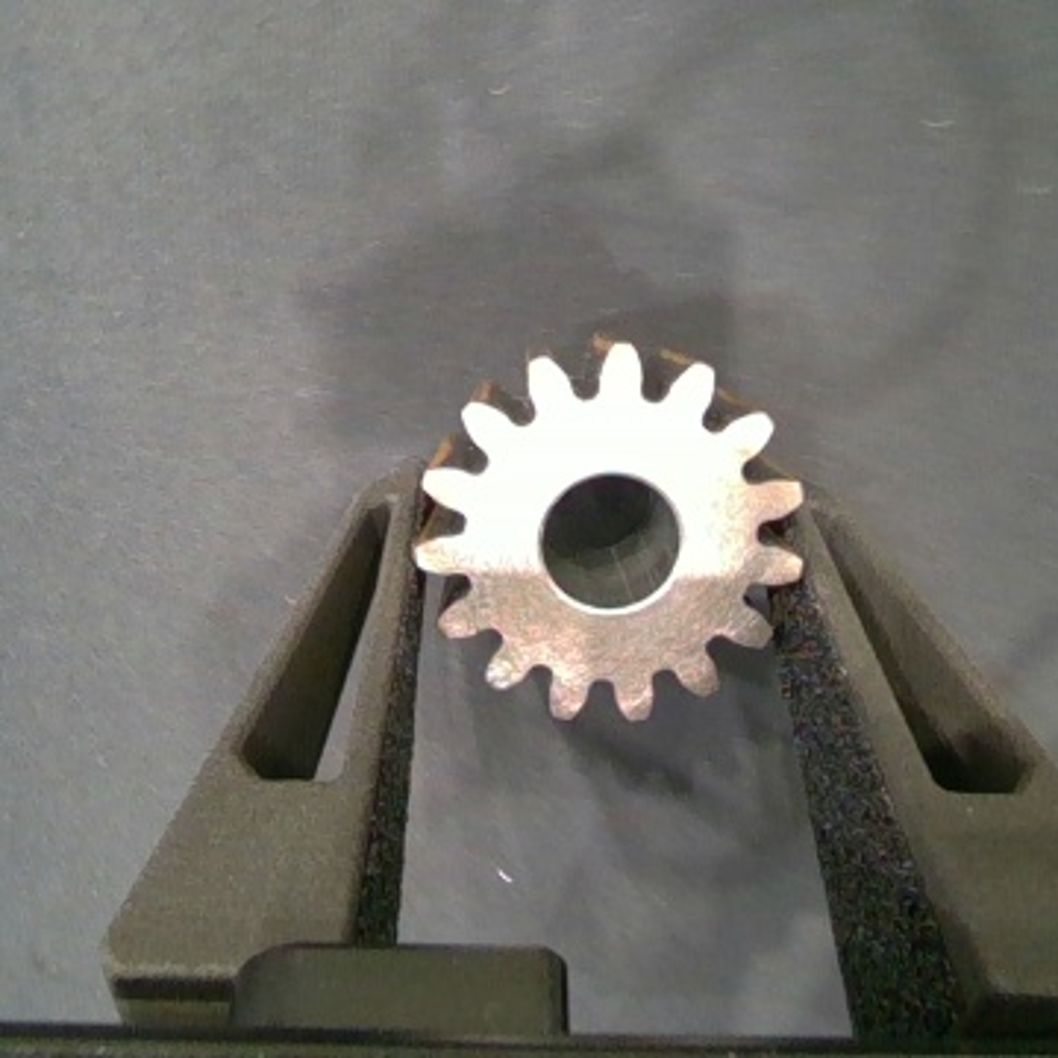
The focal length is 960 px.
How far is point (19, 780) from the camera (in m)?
0.154
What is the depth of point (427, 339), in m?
0.138
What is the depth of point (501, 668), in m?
0.114
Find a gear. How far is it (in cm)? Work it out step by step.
Location: (586, 618)
Edges: (427, 531), (756, 531)
Span in pixels = 756 − 427 = 329 px
True span ≈ 3.8 cm
Distance from the camera = focal length × true span / span in pixels = 960 × 3.8 / 329 = 11.1 cm
